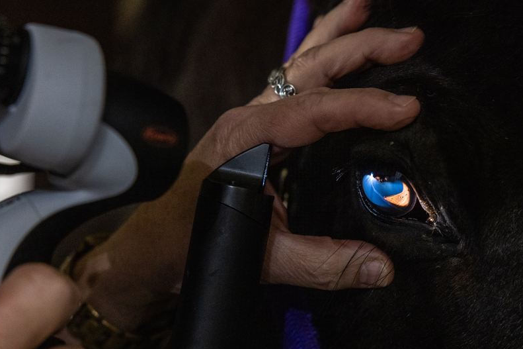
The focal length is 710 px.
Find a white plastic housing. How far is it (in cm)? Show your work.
Position in the image: (55, 101)
Edge pixels: (40, 167), (74, 31)
Apparent span = sqrt((74 - 40)**2 + (167 - 31)**2) = 140 px
Actual span ~ 5.1 cm
Depth = focal length * actual span / apparent span = 710 * 5.1 / 140 = 25.9 cm
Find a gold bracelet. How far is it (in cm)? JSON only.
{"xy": [102, 329], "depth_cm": 35.6}
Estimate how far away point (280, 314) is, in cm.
33.4
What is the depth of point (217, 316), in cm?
26.8
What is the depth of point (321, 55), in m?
0.342
